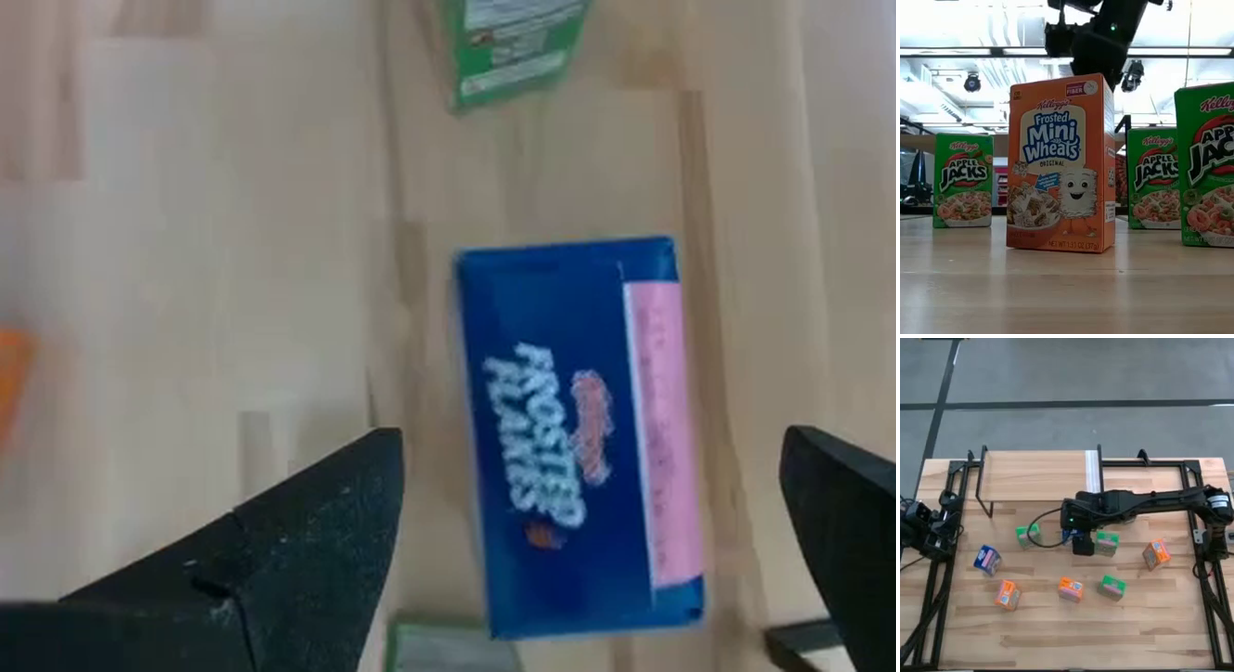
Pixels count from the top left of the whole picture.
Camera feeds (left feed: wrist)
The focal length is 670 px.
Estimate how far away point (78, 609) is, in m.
0.042
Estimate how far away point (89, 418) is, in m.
0.217
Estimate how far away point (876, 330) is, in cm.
26.5
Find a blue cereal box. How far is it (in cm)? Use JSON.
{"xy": [582, 436], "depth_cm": 11.6}
